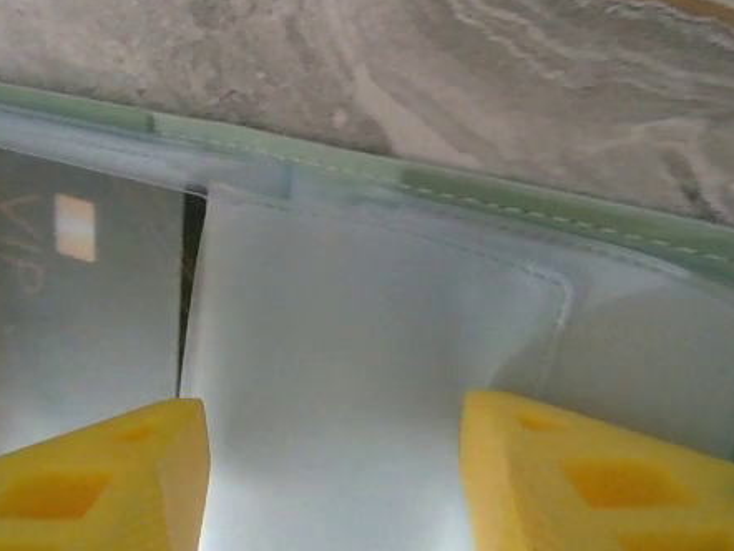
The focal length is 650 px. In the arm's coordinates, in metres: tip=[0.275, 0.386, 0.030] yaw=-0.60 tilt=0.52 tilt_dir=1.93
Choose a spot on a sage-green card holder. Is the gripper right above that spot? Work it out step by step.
Sage-green card holder: at (342, 171)
Going straight down, the gripper lands at: (362, 394)
Error right in the image ≈ -0.003 m
Error up in the image ≈ 0.036 m
Image right, in the arm's axes = (cos(yaw), sin(yaw)) = (cos(-0.60), sin(-0.60)) = (0.825, -0.565)
Image up, in the arm's axes = (-sin(yaw), cos(yaw)) = (0.565, 0.825)
Move = error right · image right + error up · image up = -0.003 · (0.825, -0.565) + 0.036 · (0.565, 0.825) = (0.018, 0.031) m
Goal = tip + move = (0.275, 0.386) + (0.018, 0.031) = (0.293, 0.417) m
Distance to move = √(0.018² + 0.031²) = 0.036 m
Lined up (within 0.02 m)? 0.036 ≥ 0.02, so no
